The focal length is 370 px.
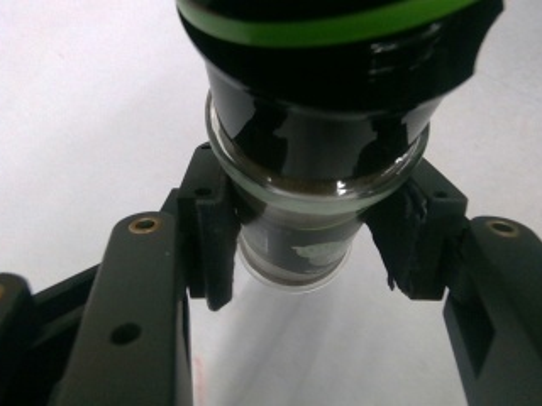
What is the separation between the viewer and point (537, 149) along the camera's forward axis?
21.7 cm

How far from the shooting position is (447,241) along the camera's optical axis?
71 millimetres

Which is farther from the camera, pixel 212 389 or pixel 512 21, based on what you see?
pixel 512 21

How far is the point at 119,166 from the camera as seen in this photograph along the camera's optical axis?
194mm

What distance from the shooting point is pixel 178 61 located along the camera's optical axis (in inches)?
8.91

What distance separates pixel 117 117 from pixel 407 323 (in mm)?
185

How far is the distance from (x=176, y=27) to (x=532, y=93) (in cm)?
23.6

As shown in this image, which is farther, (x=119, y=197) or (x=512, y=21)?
(x=512, y=21)

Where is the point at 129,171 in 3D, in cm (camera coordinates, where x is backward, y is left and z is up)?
(-19.3, 7.4, 1.6)

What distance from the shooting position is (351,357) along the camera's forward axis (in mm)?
162

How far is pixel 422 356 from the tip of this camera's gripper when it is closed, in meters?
0.11

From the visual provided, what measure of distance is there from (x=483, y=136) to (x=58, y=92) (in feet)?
0.82

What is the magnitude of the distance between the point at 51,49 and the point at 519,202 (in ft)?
0.94

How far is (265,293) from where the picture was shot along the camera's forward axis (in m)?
0.17

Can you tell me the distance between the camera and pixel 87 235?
0.18 meters

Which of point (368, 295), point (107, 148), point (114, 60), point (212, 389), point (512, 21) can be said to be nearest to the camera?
point (212, 389)

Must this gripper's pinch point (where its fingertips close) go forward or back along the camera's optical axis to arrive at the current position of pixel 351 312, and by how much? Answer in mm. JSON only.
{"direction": "forward", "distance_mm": 63}

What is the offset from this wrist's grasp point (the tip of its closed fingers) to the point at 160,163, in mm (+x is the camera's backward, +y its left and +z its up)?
(-89, 66, 17)

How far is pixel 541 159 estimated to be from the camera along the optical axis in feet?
0.70

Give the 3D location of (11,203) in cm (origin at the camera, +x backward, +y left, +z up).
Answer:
(-18.2, 12.7, 0.0)

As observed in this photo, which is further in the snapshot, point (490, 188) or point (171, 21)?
point (171, 21)

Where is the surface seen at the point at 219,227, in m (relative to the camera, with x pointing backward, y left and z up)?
(-0.072, 0.010, -0.005)

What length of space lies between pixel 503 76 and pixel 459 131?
62 mm

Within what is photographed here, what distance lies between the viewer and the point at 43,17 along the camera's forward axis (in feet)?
0.76

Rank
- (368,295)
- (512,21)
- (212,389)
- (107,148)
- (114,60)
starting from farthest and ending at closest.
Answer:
(512,21) → (114,60) → (107,148) → (368,295) → (212,389)

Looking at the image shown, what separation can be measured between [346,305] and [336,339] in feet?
0.05

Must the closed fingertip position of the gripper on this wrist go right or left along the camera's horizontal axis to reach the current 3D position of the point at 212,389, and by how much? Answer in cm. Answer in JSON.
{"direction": "left", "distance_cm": 3.2}
